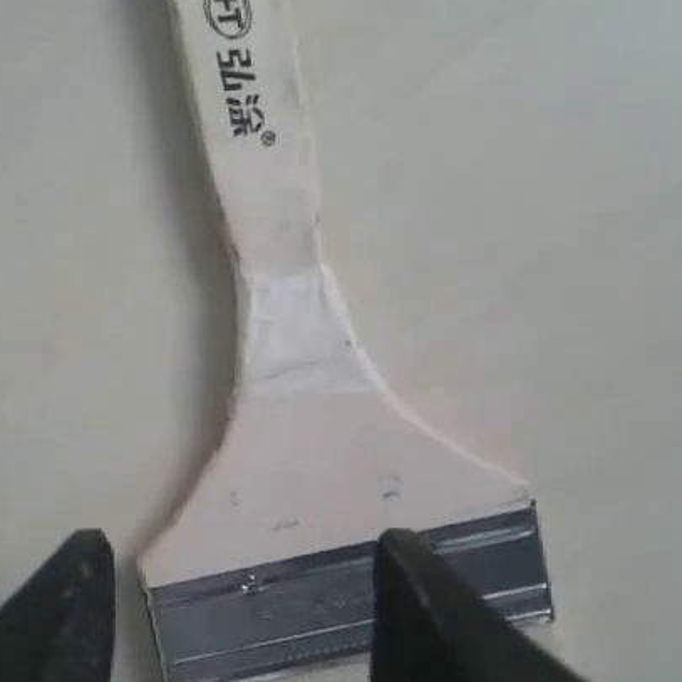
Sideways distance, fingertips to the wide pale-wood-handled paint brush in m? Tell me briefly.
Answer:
Should be 0.003 m to the right.
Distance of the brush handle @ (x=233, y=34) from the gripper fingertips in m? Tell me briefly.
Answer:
About 0.121 m from the brush handle @ (x=233, y=34).
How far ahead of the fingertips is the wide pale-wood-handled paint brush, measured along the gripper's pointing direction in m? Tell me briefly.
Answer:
0.063 m forward.
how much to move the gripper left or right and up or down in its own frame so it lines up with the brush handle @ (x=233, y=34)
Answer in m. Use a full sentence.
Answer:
The gripper should go 0.002 m to the left and 0.077 m up.
